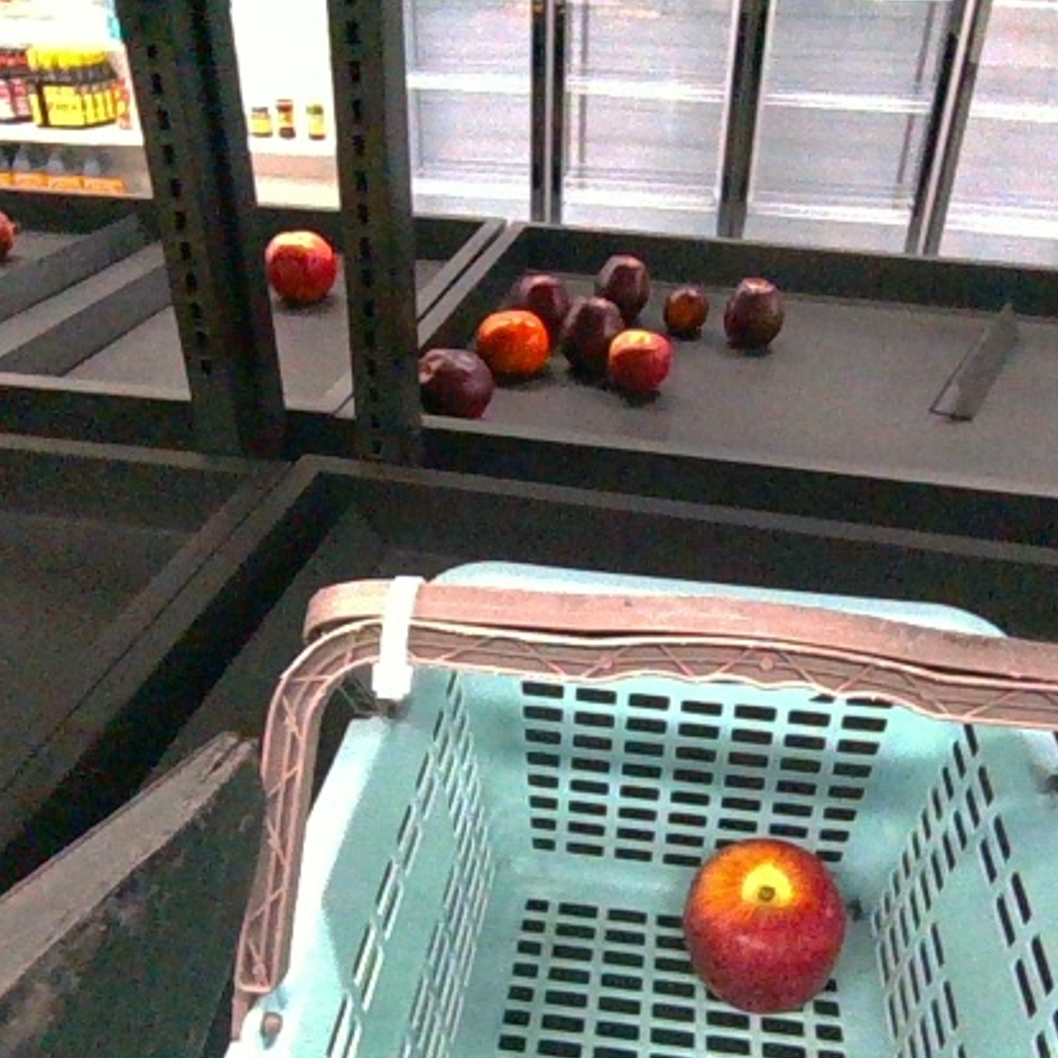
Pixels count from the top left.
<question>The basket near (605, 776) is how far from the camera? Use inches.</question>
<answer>22.1</answer>
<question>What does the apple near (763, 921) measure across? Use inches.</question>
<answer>3.1</answer>
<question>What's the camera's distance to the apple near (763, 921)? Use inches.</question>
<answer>19.8</answer>
